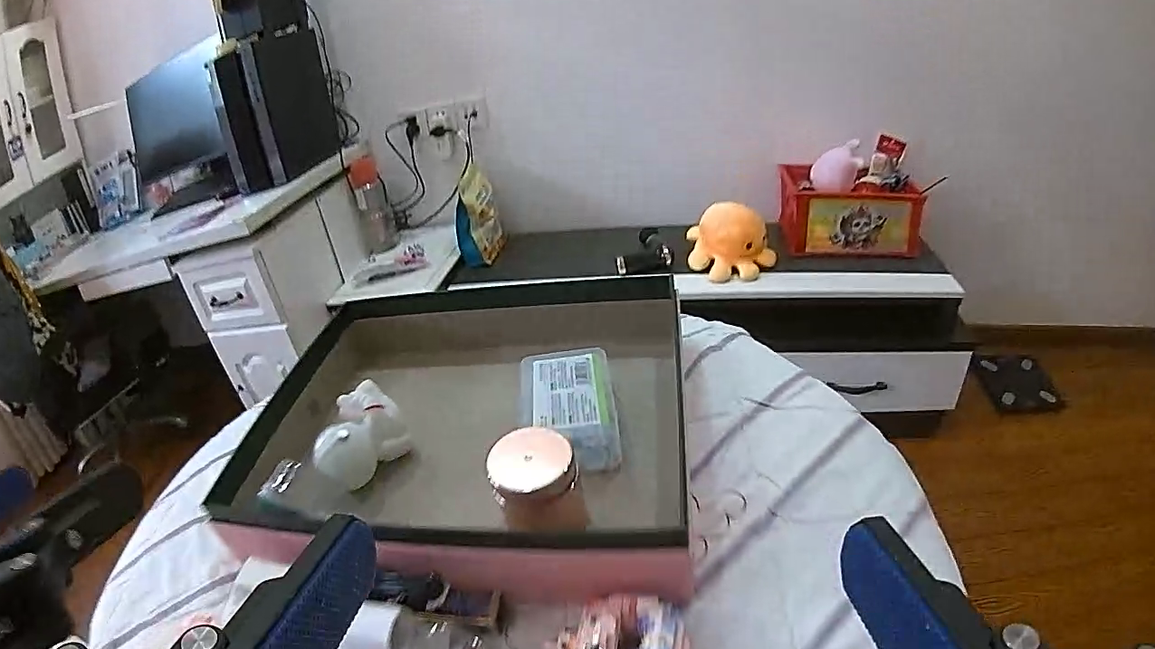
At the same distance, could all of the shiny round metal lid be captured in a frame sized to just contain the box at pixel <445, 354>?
yes
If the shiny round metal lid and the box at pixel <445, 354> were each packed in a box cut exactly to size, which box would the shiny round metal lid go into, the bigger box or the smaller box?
the smaller box
